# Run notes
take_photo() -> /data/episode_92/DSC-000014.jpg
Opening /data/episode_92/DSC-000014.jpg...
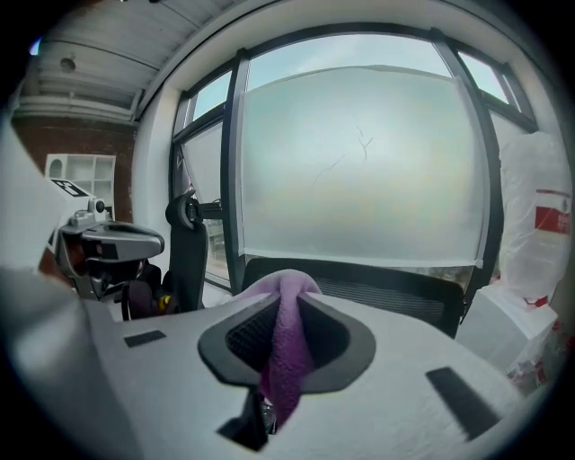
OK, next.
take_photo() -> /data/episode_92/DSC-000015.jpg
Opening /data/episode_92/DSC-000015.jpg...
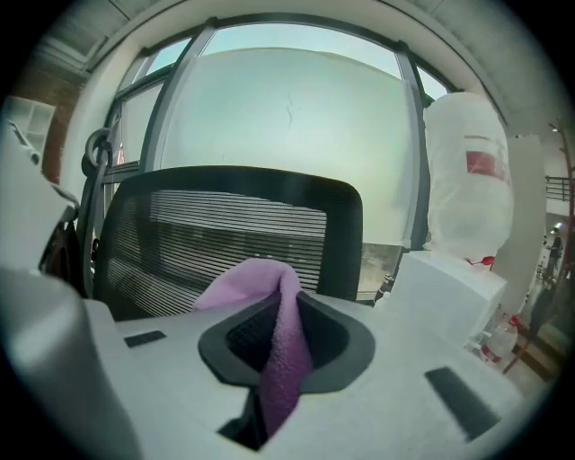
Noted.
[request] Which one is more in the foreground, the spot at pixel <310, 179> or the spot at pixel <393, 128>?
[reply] The spot at pixel <310, 179>.
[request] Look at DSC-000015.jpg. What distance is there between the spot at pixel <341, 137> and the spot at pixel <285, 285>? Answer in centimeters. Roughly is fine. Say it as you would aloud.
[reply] Eighty centimetres.
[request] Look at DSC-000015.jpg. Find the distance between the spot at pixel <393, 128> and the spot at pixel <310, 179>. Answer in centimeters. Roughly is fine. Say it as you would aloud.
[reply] Ninety-five centimetres.
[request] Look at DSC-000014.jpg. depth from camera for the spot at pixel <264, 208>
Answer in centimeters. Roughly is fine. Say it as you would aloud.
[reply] Ninety centimetres.
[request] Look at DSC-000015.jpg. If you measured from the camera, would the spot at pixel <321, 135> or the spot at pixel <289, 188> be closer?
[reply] The spot at pixel <289, 188>.
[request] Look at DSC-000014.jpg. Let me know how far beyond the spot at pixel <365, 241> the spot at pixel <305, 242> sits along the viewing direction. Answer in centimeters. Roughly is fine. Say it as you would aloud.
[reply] Thirteen centimetres.
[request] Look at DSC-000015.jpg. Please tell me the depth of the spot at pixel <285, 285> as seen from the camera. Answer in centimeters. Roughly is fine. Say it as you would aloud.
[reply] Ten centimetres.
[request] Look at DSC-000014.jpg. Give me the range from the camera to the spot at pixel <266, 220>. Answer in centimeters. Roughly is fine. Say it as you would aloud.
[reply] Ninety centimetres.
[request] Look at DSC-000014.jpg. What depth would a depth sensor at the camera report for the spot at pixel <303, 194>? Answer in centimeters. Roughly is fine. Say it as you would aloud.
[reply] Seventy-eight centimetres.
